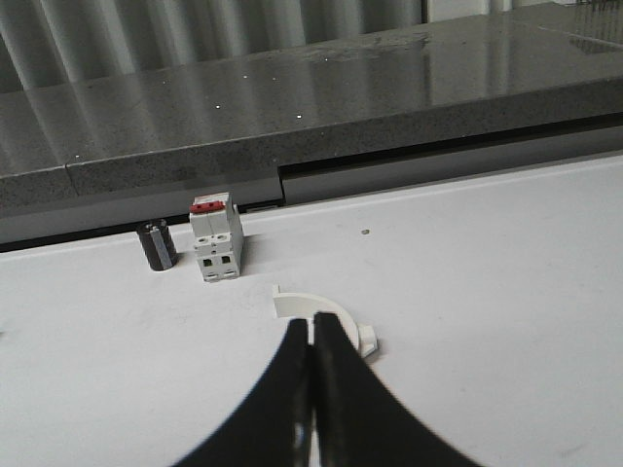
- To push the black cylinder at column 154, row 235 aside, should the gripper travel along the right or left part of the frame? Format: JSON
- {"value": "left"}
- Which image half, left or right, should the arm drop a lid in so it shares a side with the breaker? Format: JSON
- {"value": "left"}
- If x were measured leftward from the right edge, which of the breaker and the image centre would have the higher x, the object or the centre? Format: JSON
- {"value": "the object"}
